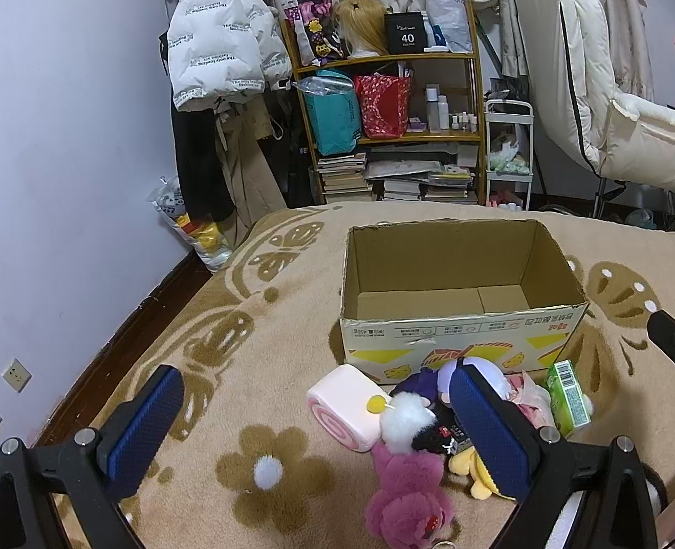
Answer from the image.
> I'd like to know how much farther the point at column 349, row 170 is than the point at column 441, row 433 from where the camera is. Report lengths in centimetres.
98.0
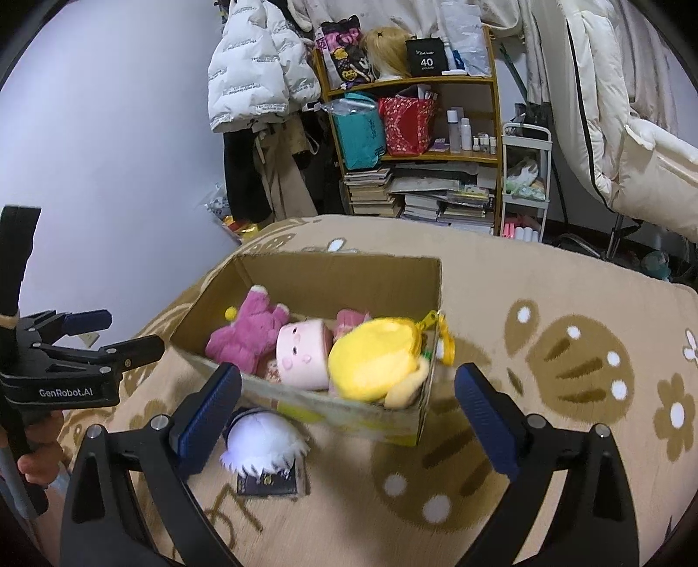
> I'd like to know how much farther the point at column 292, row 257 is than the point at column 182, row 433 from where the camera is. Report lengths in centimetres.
22.6
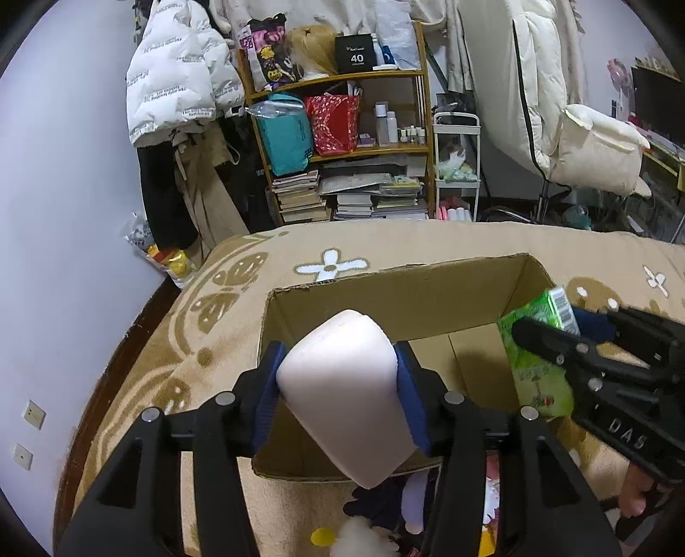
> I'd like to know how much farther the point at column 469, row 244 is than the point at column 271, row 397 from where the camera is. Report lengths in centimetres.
32.9
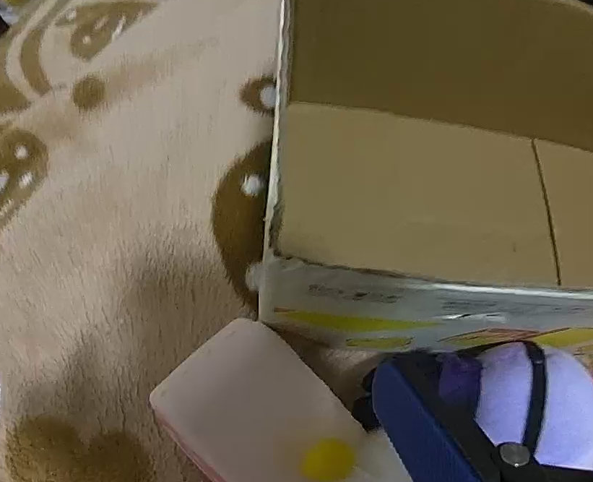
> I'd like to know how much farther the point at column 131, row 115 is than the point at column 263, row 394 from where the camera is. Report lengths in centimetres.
10.8
